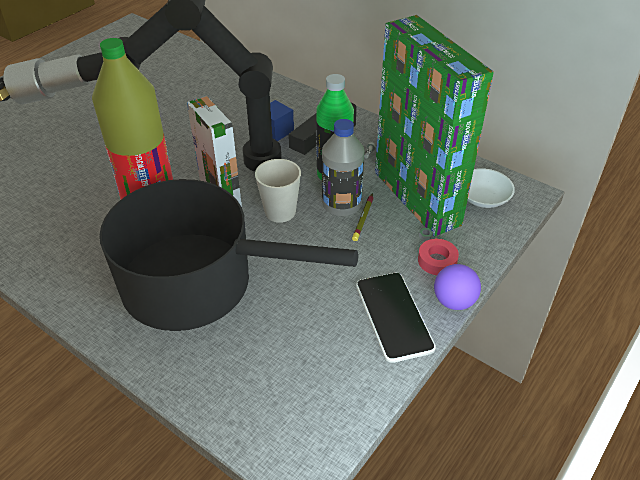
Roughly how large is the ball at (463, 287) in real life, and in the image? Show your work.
Actual size ~ 6.3 cm
Opposite edges: (434, 287), (480, 287)
Apparent size = 480 - 434 = 46 px
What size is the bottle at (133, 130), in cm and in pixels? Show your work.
Actual size ~ 22.2 cm
Opposite edges: (107, 39), (149, 184)
Apparent size = sqrt((149 - 107)**2 + (184 - 39)**2) = 151 px
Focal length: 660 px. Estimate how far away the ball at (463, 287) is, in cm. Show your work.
Depth = focal length * actual size / apparent size = 660 * 6.3 / 46 = 90.4 cm
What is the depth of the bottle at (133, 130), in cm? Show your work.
Depth = focal length * actual size / apparent size = 660 * 22.2 / 151 = 97.0 cm
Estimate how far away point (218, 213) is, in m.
1.024
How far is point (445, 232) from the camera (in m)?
1.080
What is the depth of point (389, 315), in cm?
94.9
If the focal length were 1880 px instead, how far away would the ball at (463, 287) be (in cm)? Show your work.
Depth = focal length * actual size / apparent size = 1880 * 6.3 / 46 = 257.5 cm
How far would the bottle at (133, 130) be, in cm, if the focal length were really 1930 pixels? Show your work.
Depth = focal length * actual size / apparent size = 1930 * 22.2 / 151 = 283.7 cm
